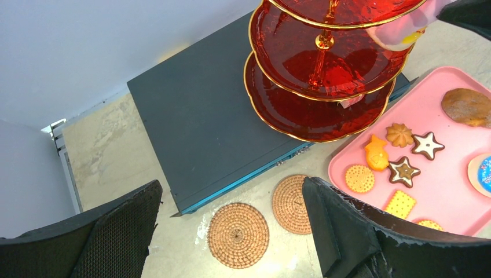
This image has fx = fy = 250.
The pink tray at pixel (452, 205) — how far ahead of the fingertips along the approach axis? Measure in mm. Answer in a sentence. The gripper's remaining advance to be level with the pink tray at pixel (452, 205) is 106 millimetres.
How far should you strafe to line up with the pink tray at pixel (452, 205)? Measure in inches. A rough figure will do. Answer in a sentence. For the fingers to line up with the pink tray at pixel (452, 205), the hand should shift 13 inches to the right.
